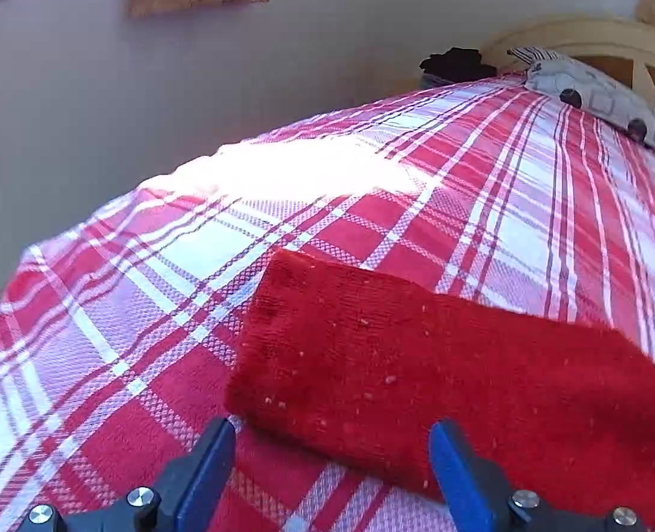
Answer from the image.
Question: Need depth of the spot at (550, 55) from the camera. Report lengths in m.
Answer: Approximately 0.934 m.

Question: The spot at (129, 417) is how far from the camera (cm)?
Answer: Estimated at 11.6 cm.

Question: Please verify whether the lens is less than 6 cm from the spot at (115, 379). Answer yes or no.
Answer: no

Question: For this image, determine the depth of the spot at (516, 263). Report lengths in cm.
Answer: It's about 21.8 cm away.

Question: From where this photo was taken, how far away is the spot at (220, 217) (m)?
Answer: Looks like 0.223 m.

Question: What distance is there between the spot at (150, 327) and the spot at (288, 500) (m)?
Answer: Looks like 0.097 m.

